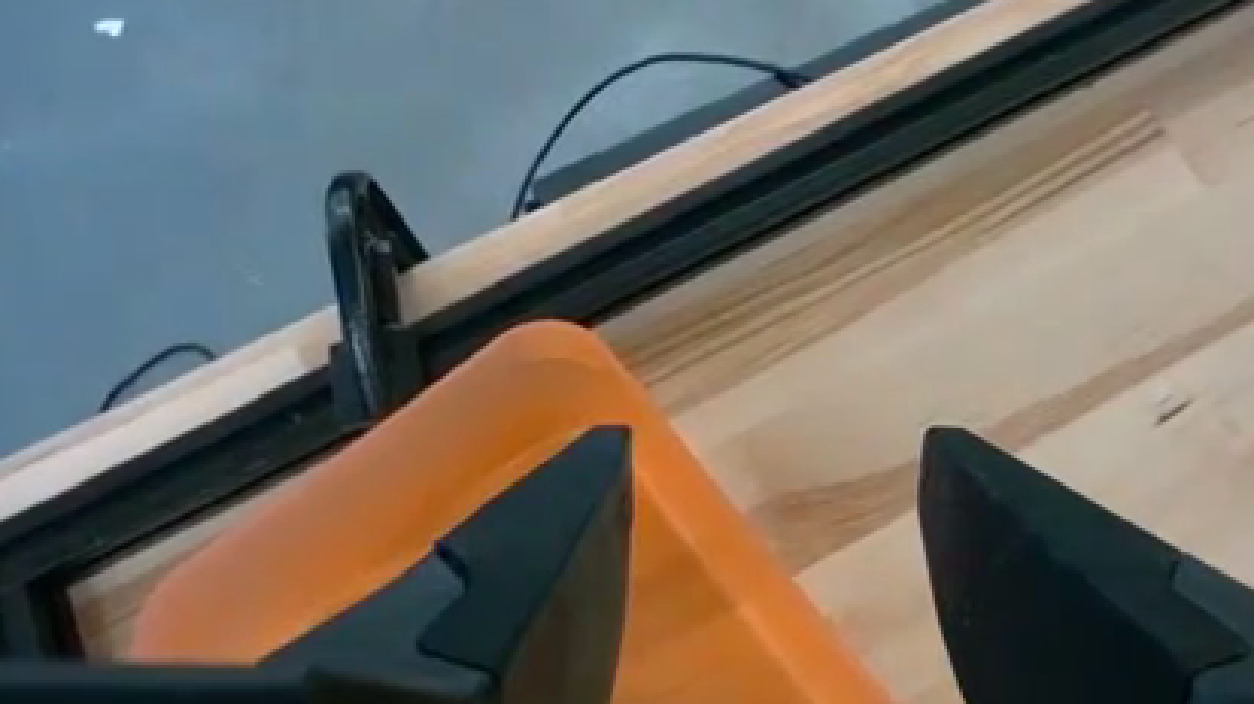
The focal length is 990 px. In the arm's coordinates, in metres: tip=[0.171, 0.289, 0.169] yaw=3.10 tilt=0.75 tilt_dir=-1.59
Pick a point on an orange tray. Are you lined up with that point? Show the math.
Orange tray: at (751, 702)
Going straight down, the gripper lands at: (759, 625)
Offset right in the image ≈ -0.003 m
Offset up in the image ≈ -0.020 m
Image right, in the arm's axes = (cos(yaw), sin(yaw)) = (cos(3.10), sin(3.10)) = (-0.999, 0.042)
Image up, in the arm's axes = (-sin(yaw), cos(yaw)) = (-0.042, -0.999)
Move = offset right × image right + offset up × image up = -0.003 × (-0.999, 0.042) + (-0.020) × (-0.042, -0.999) = (0.004, 0.020) m
New position = tip + move = (0.171, 0.289) + (0.004, 0.020) = (0.175, 0.309) m
Length of the move = √(0.004² + 0.020²) = 0.02040 m
Lined up (within 0.02 m)? 0.02040 ≥ 0.02, so no
